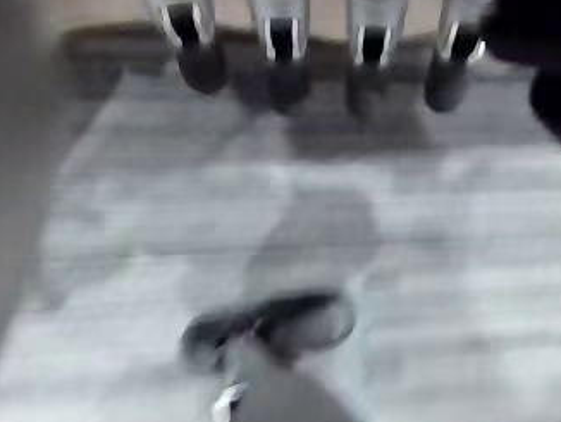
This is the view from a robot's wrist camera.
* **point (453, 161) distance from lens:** 0.61 meters.
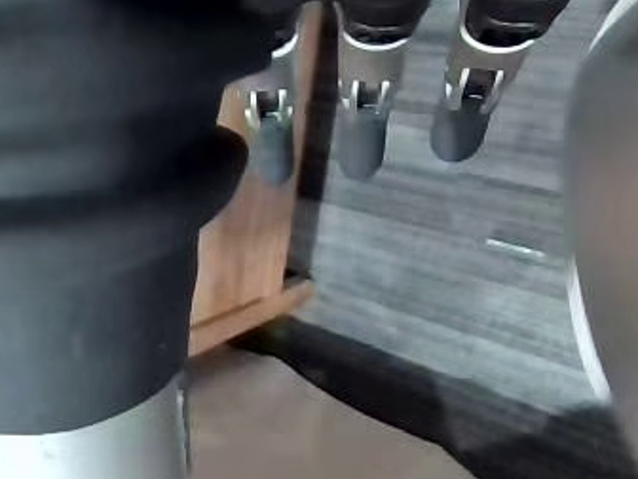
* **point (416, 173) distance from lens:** 0.67 meters.
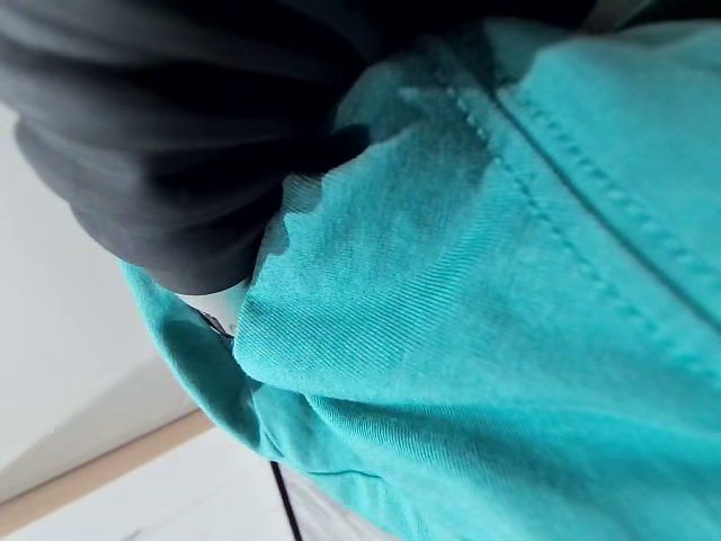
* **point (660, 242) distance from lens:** 0.04 meters.
